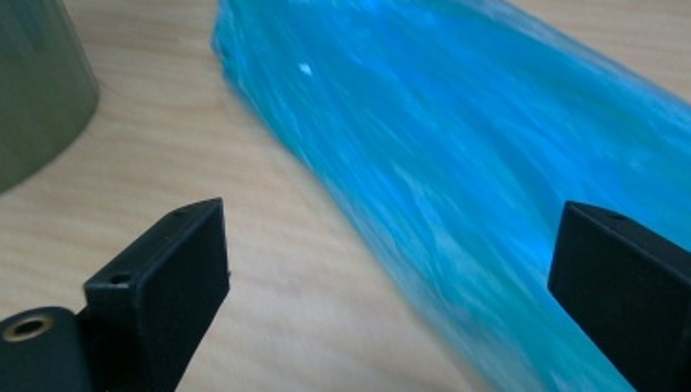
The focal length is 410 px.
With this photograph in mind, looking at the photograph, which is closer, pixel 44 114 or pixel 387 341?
pixel 387 341

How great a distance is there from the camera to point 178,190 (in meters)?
0.19

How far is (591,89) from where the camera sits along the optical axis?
0.743ft

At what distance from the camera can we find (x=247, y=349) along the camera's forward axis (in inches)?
5.36

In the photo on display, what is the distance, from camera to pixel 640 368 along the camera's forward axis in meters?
0.07

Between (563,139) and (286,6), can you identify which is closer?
(563,139)

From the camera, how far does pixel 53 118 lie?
202mm

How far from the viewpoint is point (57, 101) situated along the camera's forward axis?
20.3 cm

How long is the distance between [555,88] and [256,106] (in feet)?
0.55

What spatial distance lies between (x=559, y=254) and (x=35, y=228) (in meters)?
0.20

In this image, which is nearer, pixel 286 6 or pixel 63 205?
pixel 63 205

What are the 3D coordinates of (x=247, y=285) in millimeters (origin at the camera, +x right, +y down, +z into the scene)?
(-37, 33, 153)

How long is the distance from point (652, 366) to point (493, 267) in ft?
0.28

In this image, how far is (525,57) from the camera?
0.830 ft

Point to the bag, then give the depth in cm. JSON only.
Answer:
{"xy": [476, 167], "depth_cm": 18.8}

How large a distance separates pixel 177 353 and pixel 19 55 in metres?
0.18

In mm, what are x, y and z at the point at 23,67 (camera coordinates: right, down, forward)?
(-142, -57, 181)

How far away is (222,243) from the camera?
3.80 inches
